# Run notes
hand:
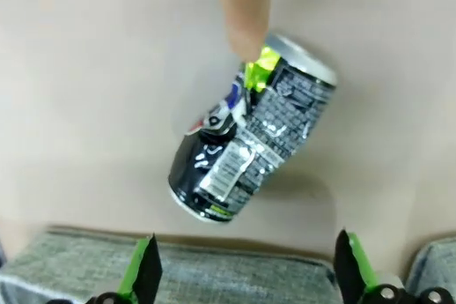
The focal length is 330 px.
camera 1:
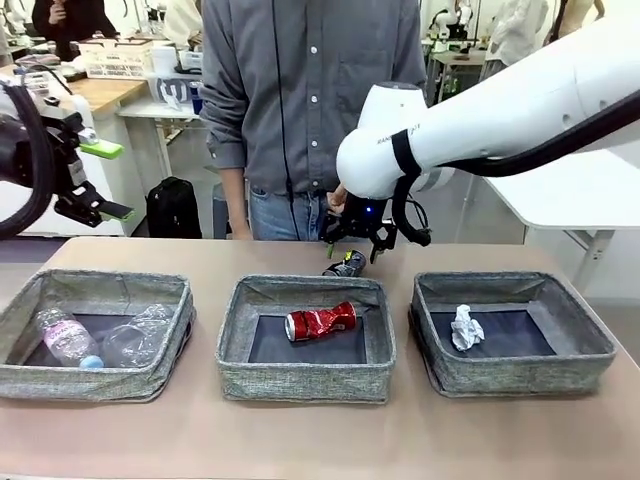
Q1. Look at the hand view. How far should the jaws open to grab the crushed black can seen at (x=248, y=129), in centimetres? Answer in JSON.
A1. {"value_cm": 5.1}

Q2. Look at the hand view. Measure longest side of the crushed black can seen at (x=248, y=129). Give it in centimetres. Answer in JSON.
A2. {"value_cm": 11.0}

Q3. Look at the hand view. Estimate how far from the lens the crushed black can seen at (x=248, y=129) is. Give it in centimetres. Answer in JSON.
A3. {"value_cm": 17.4}

